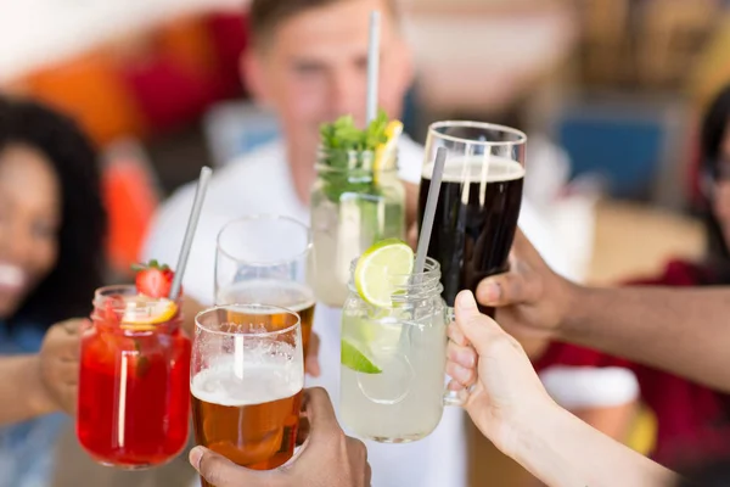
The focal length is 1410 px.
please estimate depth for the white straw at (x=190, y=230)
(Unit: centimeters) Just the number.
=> 101.2
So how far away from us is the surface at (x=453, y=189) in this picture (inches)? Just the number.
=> 41.8
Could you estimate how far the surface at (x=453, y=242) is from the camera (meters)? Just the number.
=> 1.077
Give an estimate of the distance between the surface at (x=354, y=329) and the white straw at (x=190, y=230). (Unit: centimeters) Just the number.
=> 13.8
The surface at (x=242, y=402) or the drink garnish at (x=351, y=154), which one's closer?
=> surface at (x=242, y=402)
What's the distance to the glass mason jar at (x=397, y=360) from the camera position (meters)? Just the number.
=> 1.003
